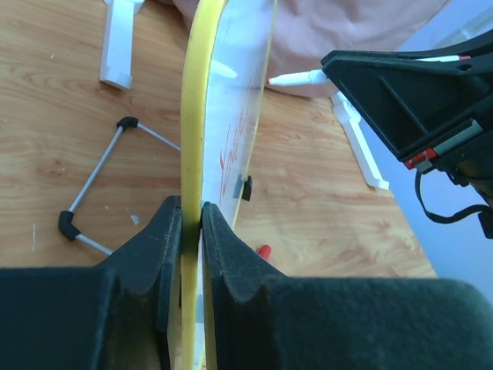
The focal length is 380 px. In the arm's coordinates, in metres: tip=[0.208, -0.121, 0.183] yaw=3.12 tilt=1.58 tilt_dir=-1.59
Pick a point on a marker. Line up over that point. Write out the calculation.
Marker: pixel (304, 78)
Spot straight below the gripper: (191, 209)
Error right in the image ≈ 0.083 m
Error up in the image ≈ 0.134 m
Image right, in the arm's axes = (cos(yaw), sin(yaw)) = (cos(3.12), sin(3.12)) = (-1.000, 0.022)
Image up, in the arm's axes = (-sin(yaw), cos(yaw)) = (-0.022, -1.000)
Move = error right * image right + error up * image up = 0.083 * (-1.000, 0.022) + 0.134 * (-0.022, -1.000) = (-0.086, -0.132) m
New position = tip + move = (0.208, -0.121) + (-0.086, -0.132) = (0.122, -0.253) m
Distance to move = sqrt((-0.086)^2 + (-0.132)^2) = 0.158 m
Lined up before the move (within 0.02 m)? 0.158 >= 0.02, so no
